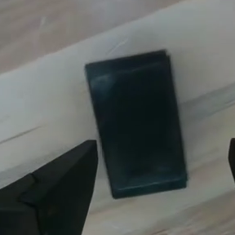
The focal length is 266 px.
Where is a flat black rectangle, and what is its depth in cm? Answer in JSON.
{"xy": [137, 134], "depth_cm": 11.4}
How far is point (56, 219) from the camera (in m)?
0.067
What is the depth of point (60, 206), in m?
0.071
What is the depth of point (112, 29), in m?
0.122
